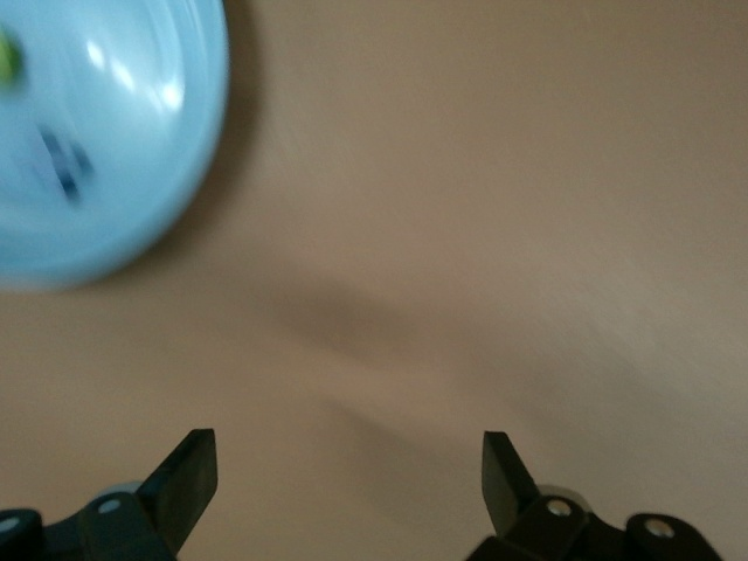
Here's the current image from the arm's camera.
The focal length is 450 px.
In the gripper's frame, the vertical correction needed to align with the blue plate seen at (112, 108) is 14.1 centimetres up.
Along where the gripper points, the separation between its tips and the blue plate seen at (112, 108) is 5.8 centimetres.
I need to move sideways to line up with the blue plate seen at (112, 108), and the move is 11.4 centimetres left.
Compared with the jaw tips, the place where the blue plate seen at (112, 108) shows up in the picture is higher.
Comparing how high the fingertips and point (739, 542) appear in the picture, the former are higher.
